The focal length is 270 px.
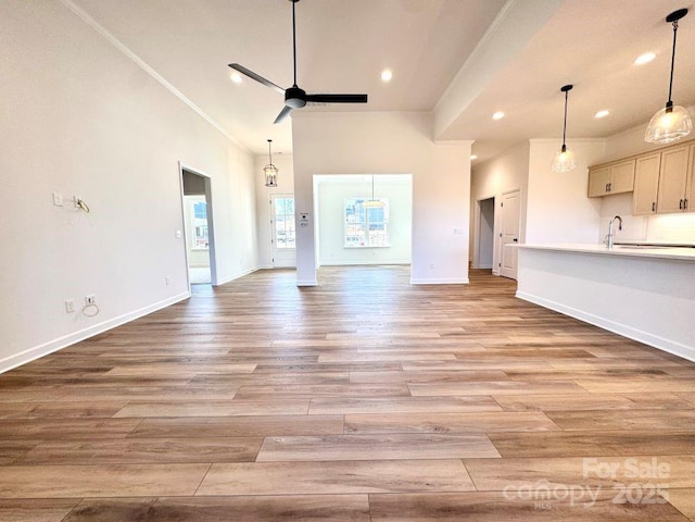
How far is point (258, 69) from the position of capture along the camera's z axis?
3914mm

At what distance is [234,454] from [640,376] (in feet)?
9.36

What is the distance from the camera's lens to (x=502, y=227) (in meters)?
6.86

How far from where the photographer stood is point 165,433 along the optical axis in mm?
1528

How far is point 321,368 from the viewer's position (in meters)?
2.25

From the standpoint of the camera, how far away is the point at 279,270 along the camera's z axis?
8375mm

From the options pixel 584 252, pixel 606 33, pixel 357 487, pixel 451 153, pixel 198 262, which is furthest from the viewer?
pixel 198 262

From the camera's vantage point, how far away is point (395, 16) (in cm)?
299

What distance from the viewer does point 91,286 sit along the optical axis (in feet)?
10.1

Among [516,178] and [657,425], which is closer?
[657,425]

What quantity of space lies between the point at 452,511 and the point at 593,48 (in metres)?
4.02

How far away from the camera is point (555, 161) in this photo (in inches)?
154

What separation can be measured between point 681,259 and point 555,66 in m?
2.30

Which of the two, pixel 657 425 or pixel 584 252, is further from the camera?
pixel 584 252

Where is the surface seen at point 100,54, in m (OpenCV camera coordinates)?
(-2.93, -2.44, 3.23)

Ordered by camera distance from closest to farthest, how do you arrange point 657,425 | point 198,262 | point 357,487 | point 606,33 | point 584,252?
1. point 357,487
2. point 657,425
3. point 606,33
4. point 584,252
5. point 198,262

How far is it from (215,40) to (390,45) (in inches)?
85.9

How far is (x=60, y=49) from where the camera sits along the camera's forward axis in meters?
2.76

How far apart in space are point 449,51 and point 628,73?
2.07 metres

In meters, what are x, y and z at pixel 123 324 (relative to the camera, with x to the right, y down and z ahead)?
(-2.83, 0.80, 3.44)

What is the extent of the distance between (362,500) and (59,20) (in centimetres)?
480

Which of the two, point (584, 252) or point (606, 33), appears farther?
point (584, 252)

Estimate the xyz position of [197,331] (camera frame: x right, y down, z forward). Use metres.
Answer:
(-1.77, 0.82, 3.20)
